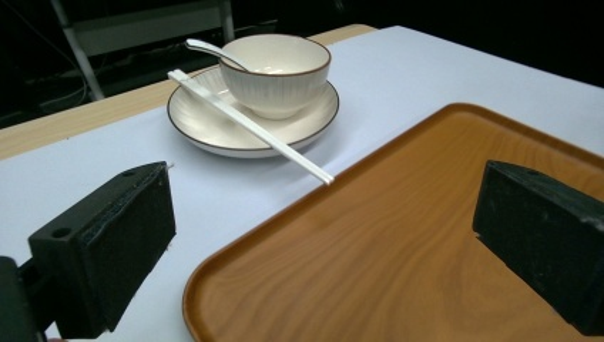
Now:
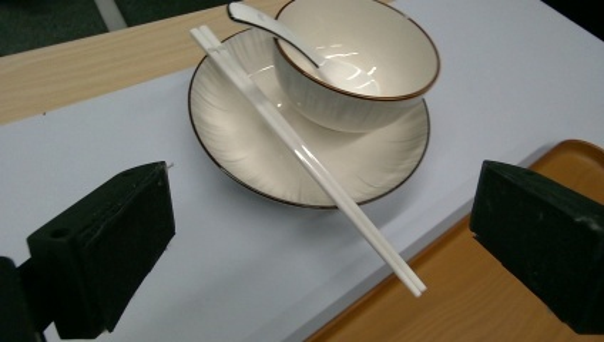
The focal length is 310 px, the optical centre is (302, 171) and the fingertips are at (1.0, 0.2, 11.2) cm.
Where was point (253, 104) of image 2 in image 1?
[212, 103]
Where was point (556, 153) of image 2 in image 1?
[444, 114]
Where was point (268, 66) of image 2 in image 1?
[225, 90]
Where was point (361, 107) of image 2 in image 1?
[276, 84]
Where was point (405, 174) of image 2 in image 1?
[325, 124]
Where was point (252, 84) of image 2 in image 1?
[211, 93]
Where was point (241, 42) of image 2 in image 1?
[204, 78]
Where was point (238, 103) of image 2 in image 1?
[205, 111]
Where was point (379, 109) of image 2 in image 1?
[289, 83]
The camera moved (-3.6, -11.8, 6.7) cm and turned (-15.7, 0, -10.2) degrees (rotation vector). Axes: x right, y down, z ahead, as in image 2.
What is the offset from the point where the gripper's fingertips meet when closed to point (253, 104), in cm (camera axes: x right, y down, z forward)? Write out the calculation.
Same point in image 1: (212, 103)
Lens distortion: small
With the camera's turn undone = (212, 103) rotated by (15.7, 0, 10.2) degrees = (225, -11)
Shift in y = -11 - 104 = -115 px
Pixels from centre = -11 - 171 = -182 px
Depth = (focal length * move down - pixels from centre * move ahead) / shift = (310 * (-11.8) - (-182) * 6.7) / (-115) = (-3658 - (-1219.4)) / (-115) = -2438.6 / (-115) = 21.2 cm
Right of the camera = (x - centre x) * depth / focal length = (253 - 302) * 21.2 / 310 = -3.4 cm
Down from the camera = (y - centre y) * depth / focal length = (104 - 171) * 21.2 / 310 = -4.6 cm
Offset = (right, down, depth) - fingertips = (-3.4, -4.6, 21.2) - (1.0, 0.2, 11.2) = (-4.4, -4.8, 10.0) cm
Between the fingers? no
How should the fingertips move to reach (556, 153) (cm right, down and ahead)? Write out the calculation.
Same point in image 1: (444, 114)
Lens distortion: small
With the camera's turn undone = (444, 114) rotated by (15.7, 0, 10.2) degrees = (472, 49)
Shift in y = 49 - 153 = -104 px
Pixels from centre = 49 - 171 = -122 px
Depth = (focal length * move down - pixels from centre * move ahead) / shift = (310 * (-11.8) - (-122) * 6.7) / (-104) = (-3658 - (-817.4)) / (-104) = -2840.6 / (-104) = 27.3 cm
Right of the camera ~ 22.6 cm
Down from the camera ~ -1.6 cm
Offset = (right, down, depth) - fingertips = (22.6, -1.6, 27.3) - (1.0, 0.2, 11.2) = (21.6, -1.8, 16.1) cm
Between the fingers? no
